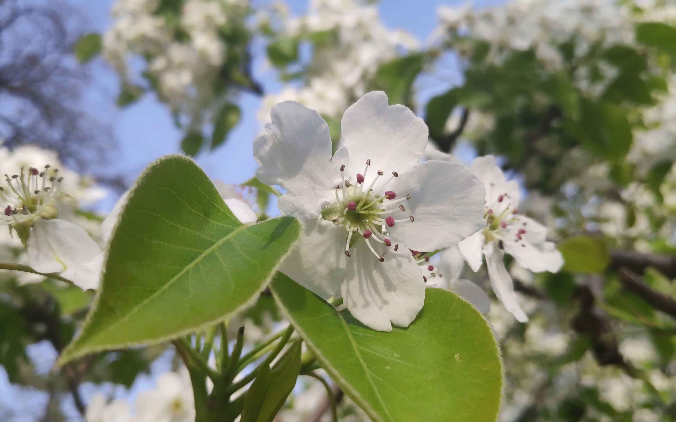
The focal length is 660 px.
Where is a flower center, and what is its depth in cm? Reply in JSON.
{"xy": [366, 210], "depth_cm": 10.5}
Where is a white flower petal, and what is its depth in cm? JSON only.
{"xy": [299, 158], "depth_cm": 10.0}
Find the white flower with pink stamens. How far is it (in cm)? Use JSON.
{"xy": [365, 203], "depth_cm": 10.6}
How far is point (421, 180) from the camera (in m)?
0.102
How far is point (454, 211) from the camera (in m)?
0.102
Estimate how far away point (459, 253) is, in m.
0.117
